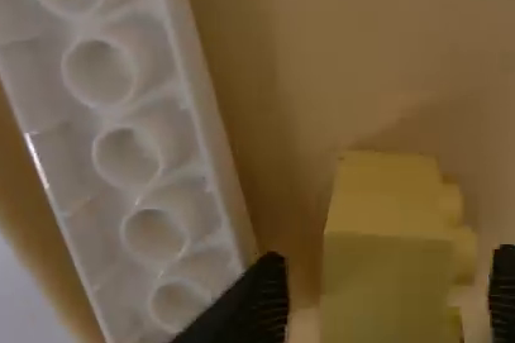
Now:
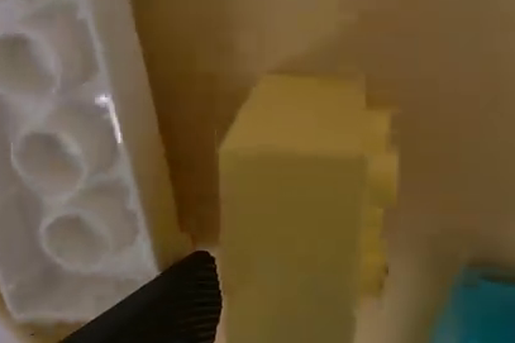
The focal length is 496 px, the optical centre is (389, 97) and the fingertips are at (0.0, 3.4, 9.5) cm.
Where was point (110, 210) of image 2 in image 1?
[210, 278]
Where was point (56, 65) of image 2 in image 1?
[158, 151]
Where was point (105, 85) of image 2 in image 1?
[207, 165]
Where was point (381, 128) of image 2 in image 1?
[456, 204]
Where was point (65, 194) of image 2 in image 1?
[167, 264]
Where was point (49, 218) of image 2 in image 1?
[155, 287]
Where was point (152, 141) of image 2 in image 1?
[245, 213]
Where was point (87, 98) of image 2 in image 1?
[190, 176]
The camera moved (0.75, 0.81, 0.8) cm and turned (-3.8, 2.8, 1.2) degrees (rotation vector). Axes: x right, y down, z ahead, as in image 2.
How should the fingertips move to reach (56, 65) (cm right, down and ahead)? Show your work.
Match in image 1: (158, 151)
Lens distortion: small
With the camera's turn undone = (158, 151) rotated by (3.8, -2.8, -1.2) degrees = (130, 124)
Shift in x = 130 - 56 = 74 px
Pixels from centre = 130 - 389 = -259 px
Depth = (focal length * move right - pixels from centre * move ahead) / shift = (496 * 0.75 - (-259) * 0.8) / 74 = (372 - (-207.2)) / 74 = 579.2 / 74 = 7.8 cm
Right of the camera = (x - centre x) * depth / focal length = (56 - 389) * 7.8 / 496 = -5.2 cm
Down from the camera = (y - centre y) * depth / focal length = (65 - 97) * 7.8 / 496 = -0.5 cm
Offset = (right, down, depth) - fingertips = (-5.2, -0.5, 7.8) - (0.0, 3.4, 9.5) = (-5.2, -3.9, -1.7) cm
Would closing now pinch that exact spot? no
